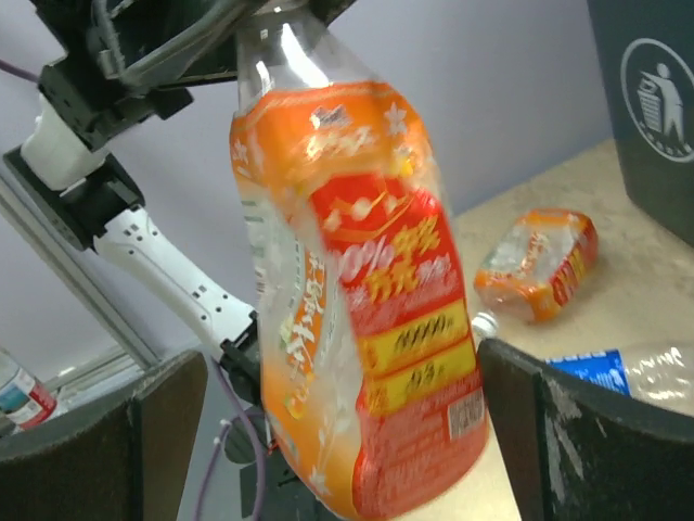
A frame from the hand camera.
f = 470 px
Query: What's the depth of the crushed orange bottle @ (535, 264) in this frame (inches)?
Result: Depth: 22.3 in.
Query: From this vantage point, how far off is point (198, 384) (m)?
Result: Around 0.133 m.
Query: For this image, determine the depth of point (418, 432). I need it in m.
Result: Estimated at 0.142 m.
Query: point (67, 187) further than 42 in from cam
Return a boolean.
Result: false
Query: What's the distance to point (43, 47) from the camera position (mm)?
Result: Roughly 593 mm from the viewpoint.
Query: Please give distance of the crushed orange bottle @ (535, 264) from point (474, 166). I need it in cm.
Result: Roughly 31.3 cm.
